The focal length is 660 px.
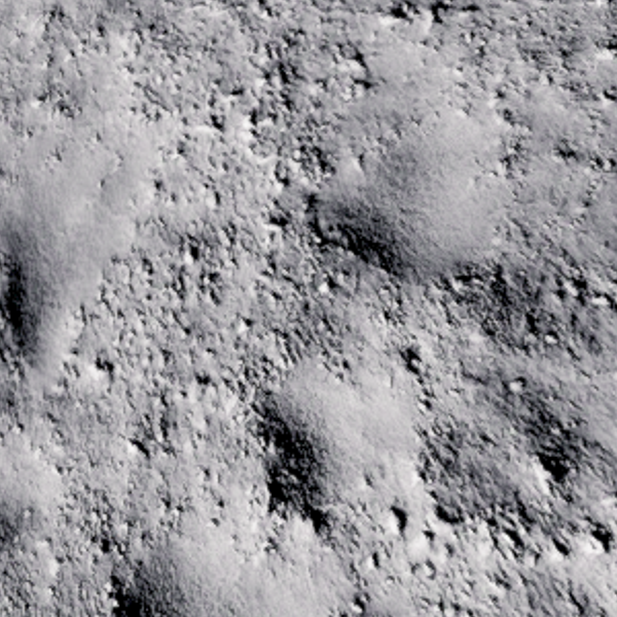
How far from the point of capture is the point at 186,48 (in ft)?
15.3

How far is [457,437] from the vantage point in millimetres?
2832

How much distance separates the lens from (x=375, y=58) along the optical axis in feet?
12.6

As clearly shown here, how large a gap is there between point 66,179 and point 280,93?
1.72m

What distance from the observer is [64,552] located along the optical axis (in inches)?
146

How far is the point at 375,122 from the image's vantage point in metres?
3.65

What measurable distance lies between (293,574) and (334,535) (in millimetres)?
263

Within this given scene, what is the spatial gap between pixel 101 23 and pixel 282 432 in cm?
369

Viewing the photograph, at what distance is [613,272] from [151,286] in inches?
103

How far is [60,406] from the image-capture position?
13.4 feet

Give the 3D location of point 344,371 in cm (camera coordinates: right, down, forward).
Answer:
(19, 31, 322)

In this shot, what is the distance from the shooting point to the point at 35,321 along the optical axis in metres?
4.46

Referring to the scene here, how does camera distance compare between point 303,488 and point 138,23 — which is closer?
point 303,488

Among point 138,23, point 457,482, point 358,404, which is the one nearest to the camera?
point 457,482

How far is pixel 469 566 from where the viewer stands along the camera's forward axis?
8.64 feet

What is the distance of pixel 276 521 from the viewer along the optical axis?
10.3ft

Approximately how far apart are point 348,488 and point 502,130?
6.30 ft

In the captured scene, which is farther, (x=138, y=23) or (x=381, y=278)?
(x=138, y=23)

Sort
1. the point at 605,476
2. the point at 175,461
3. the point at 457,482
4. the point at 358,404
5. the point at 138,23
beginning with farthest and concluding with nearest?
the point at 138,23 > the point at 175,461 > the point at 358,404 > the point at 457,482 > the point at 605,476

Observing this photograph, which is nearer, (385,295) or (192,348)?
(385,295)

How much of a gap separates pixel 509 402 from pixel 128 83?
3564mm

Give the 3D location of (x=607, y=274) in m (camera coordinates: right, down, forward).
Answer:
(1.31, -0.15, 2.74)

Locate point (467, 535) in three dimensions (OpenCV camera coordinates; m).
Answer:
(0.67, 0.95, 2.68)
